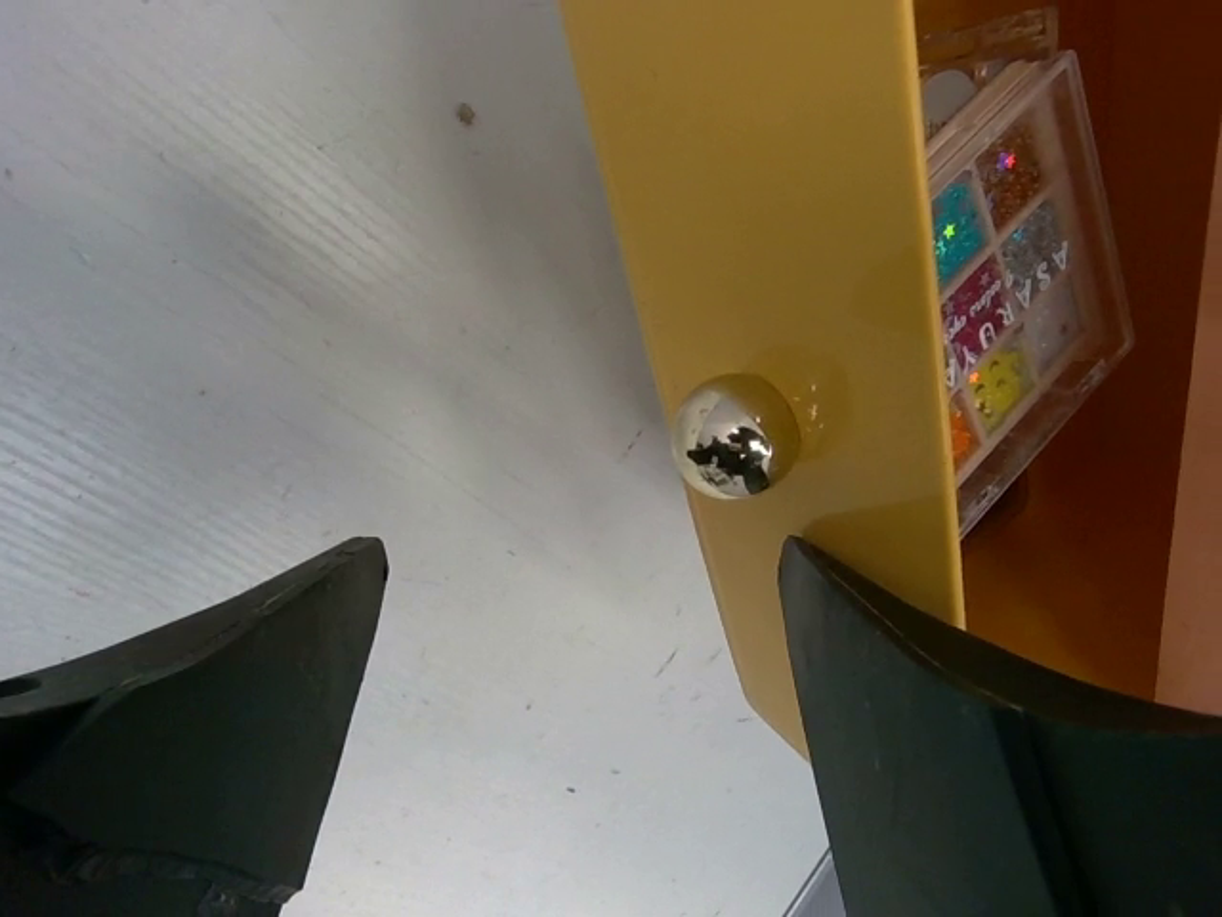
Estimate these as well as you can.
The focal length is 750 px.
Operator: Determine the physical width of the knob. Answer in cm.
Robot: 2.2
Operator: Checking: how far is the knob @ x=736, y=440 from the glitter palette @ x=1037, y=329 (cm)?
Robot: 9.0
